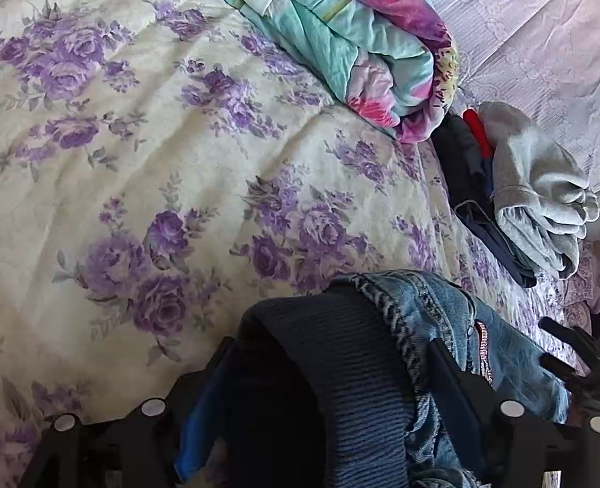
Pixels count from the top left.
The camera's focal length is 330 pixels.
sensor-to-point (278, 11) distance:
8.3 inches.
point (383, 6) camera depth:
8.0 inches.
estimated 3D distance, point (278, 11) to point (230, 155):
6.2 inches.
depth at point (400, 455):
3.2 inches.
